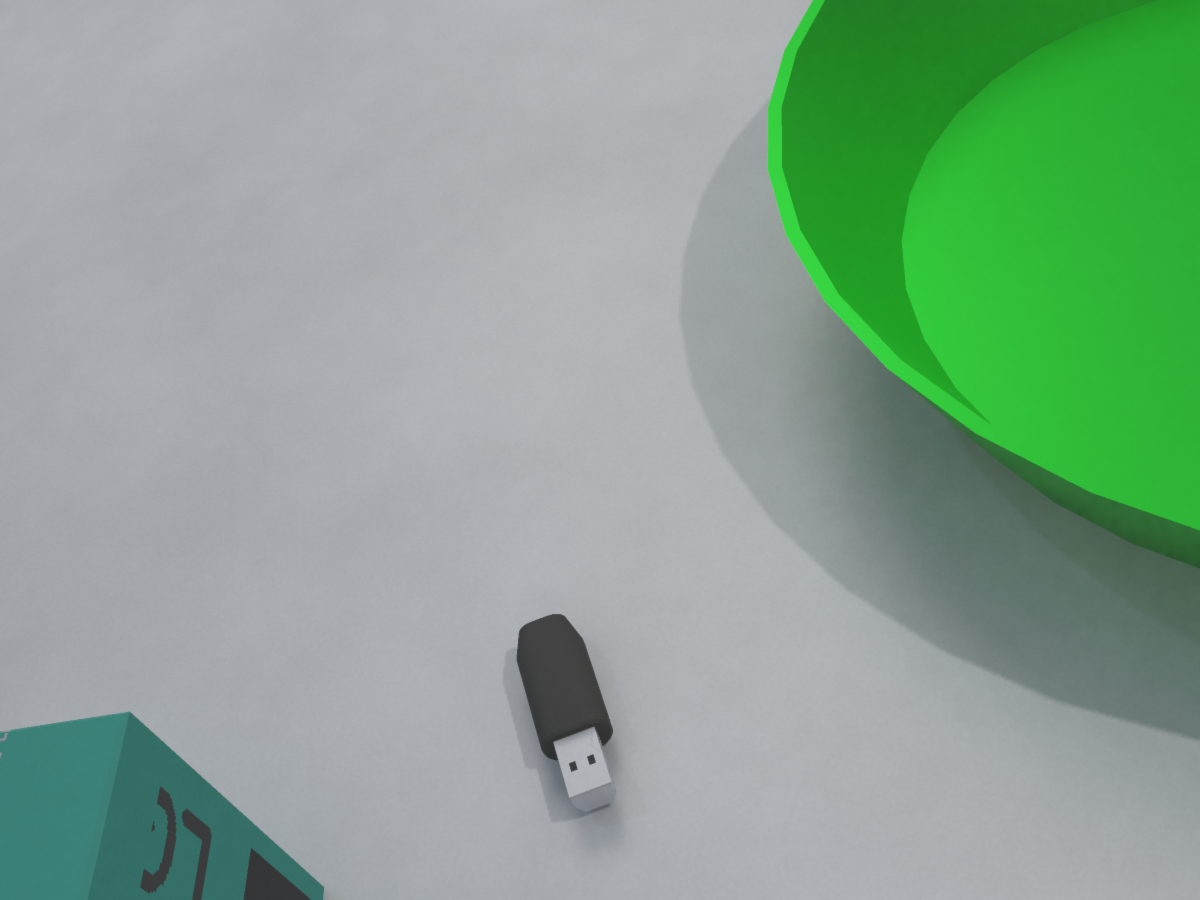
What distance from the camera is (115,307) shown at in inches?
14.02

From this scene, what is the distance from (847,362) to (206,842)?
168 mm

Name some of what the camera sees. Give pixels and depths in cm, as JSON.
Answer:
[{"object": "plug", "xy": [567, 707], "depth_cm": 23.1}]

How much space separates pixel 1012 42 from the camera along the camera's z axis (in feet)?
1.069

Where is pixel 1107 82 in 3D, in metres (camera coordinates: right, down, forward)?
(0.129, -0.093, 0.315)

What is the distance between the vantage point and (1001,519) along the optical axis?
0.812ft

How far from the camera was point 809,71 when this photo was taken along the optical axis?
285 mm

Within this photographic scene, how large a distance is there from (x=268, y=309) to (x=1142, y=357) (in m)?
0.220

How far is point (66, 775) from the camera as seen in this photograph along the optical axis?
17.1 centimetres

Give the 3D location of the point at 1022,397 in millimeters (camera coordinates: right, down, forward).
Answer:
(88, -11, 260)

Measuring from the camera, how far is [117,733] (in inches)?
6.84

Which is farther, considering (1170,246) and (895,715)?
(1170,246)

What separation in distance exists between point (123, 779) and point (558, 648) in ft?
0.292

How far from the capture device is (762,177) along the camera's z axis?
1.077 ft

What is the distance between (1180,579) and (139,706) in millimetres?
212

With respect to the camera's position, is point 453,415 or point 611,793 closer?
point 611,793

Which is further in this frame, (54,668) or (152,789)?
(54,668)

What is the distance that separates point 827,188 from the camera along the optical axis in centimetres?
27.4
